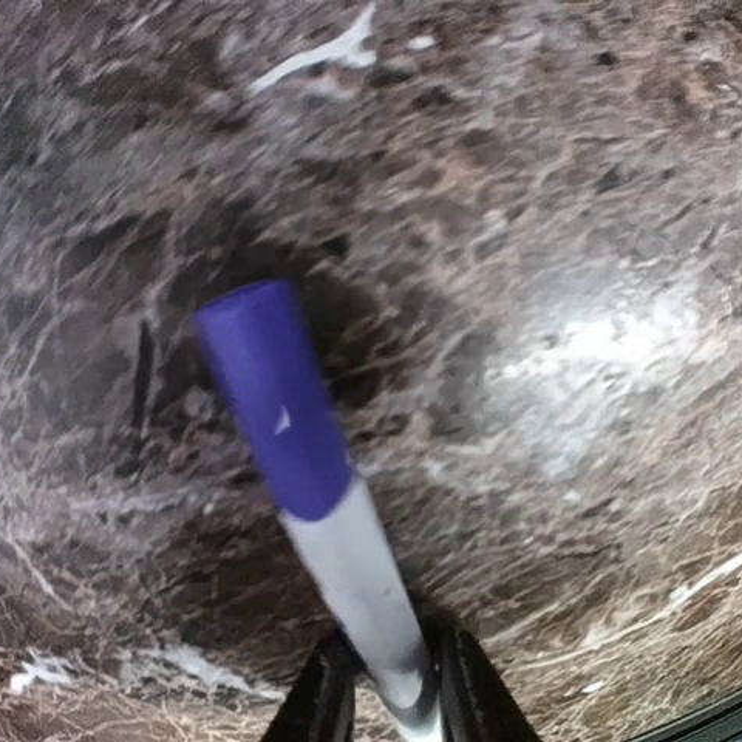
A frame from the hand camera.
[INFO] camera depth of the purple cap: 5.7 centimetres
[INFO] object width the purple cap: 1.1 centimetres
